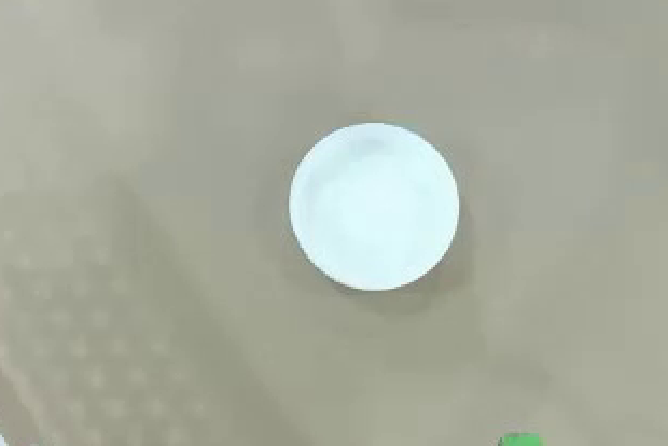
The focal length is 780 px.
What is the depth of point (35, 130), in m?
0.270
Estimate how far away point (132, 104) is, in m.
0.267
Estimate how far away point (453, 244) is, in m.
0.251
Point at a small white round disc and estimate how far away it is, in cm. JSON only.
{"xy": [373, 188], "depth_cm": 24.9}
